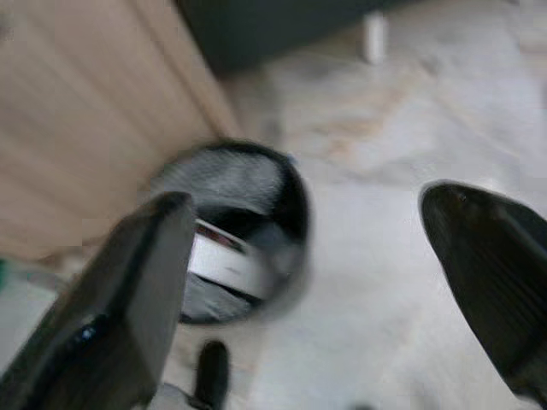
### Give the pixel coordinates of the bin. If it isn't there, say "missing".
(226, 260)

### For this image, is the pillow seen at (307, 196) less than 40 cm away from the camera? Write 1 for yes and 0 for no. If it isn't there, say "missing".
missing

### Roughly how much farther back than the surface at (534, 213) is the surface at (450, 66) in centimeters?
77.3 cm

